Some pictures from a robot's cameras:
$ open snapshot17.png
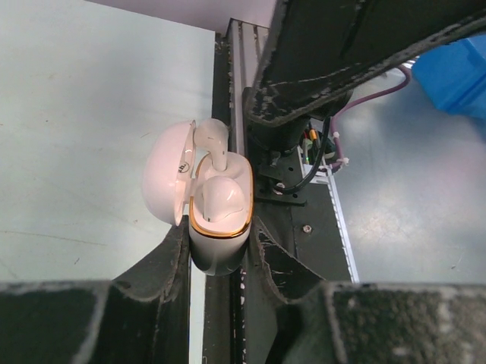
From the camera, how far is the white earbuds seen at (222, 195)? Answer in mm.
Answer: 110 millimeters.
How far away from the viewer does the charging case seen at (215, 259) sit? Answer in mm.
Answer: 113 millimeters.
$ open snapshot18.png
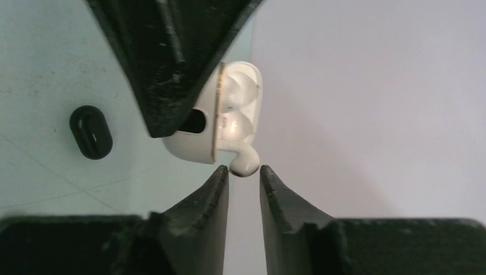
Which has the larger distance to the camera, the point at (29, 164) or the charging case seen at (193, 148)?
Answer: The point at (29, 164).
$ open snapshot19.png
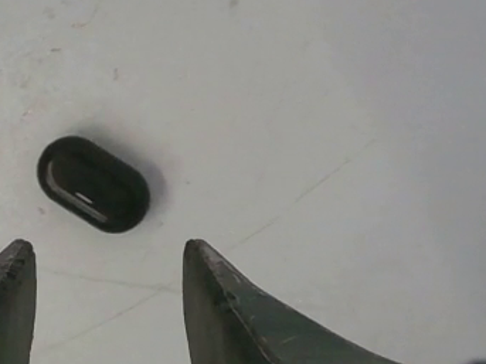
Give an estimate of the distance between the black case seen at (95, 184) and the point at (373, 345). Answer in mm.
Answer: 185 millimeters.
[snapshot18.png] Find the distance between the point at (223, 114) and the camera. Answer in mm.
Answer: 131 millimeters.
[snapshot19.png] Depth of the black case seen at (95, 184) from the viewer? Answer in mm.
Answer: 322 millimeters.
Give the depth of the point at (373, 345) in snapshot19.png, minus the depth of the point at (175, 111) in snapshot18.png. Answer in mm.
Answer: 258 millimeters.
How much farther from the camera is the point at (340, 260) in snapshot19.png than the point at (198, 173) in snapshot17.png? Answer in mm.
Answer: 247 millimeters.
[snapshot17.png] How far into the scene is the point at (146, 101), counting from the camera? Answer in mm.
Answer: 420 millimeters.
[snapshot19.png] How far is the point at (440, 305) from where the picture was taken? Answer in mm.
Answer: 377 millimeters.
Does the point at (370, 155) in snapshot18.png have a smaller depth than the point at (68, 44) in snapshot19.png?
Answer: Nope.
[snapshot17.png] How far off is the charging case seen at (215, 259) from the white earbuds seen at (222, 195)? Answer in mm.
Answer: 22 millimeters.
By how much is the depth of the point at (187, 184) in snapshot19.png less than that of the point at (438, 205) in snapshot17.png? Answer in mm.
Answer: 101 millimeters.
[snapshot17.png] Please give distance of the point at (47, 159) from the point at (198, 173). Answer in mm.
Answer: 280 millimeters.
